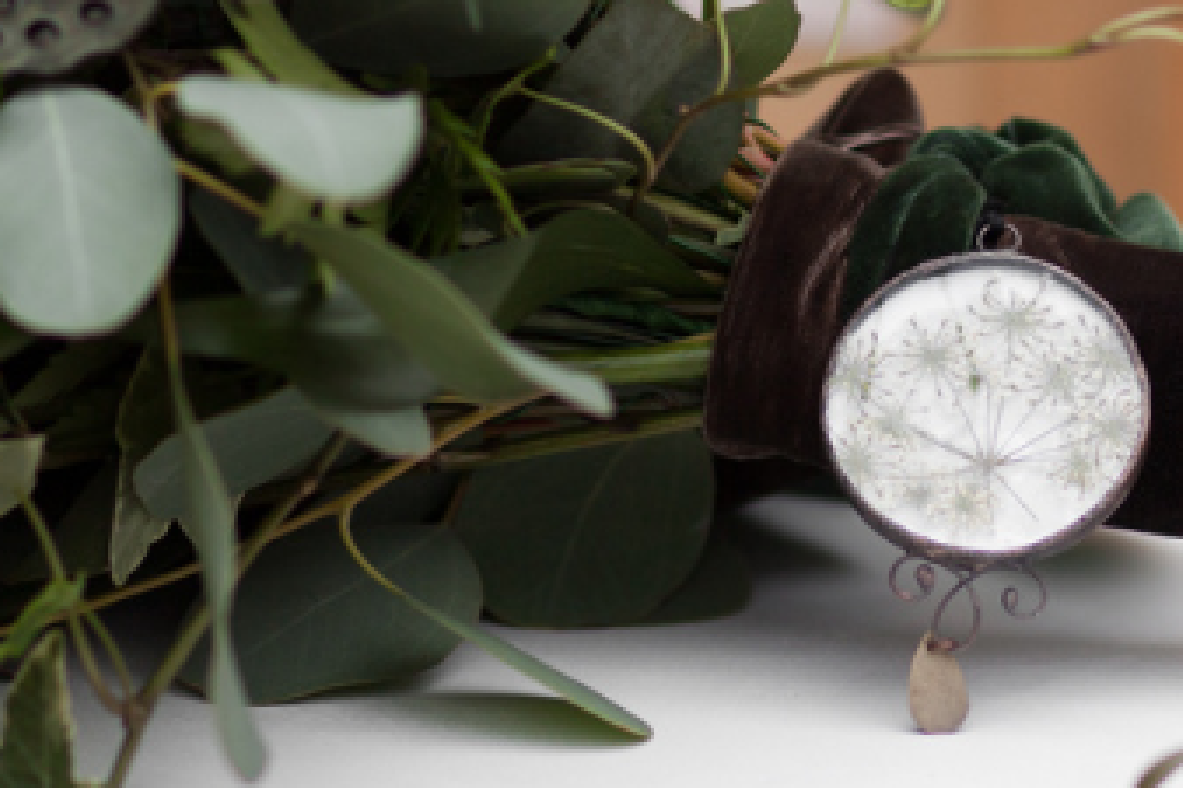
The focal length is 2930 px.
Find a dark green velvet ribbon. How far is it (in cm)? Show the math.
Pixel: (988, 190)
Edges: (859, 222), (1163, 197)
Span in the image = sqrt((1163 - 859)**2 + (222 - 197)**2) = 305 px
Actual span ~ 6.0 cm
Distance from the camera = focal length * actual span / span in the image = 2930 * 6.0 / 305 = 57.6 cm
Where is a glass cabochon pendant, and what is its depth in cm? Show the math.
Pixel: (981, 439)
Edges: (932, 733), (1013, 253)
Span in the image = sqrt((1013 - 932)**2 + (733 - 253)**2) = 487 px
Actual span ~ 9.0 cm
Distance from the camera = focal length * actual span / span in the image = 2930 * 9.0 / 487 = 54.1 cm
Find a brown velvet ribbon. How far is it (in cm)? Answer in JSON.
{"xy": [813, 302], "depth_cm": 55.2}
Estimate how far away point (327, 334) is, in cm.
48.1
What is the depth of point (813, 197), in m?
0.557
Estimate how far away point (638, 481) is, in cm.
59.0
